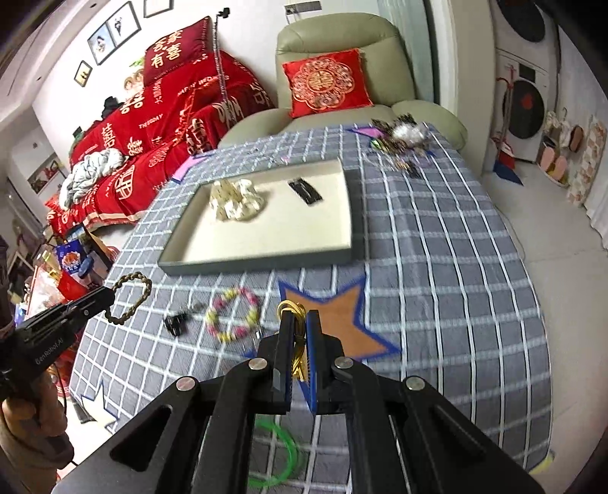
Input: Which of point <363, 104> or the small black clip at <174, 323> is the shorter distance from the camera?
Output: small black clip at <174, 323>
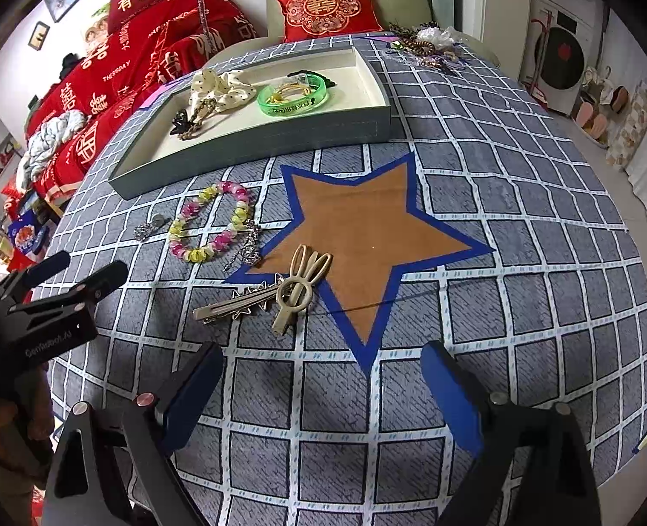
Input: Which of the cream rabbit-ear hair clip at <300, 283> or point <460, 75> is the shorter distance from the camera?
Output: cream rabbit-ear hair clip at <300, 283>
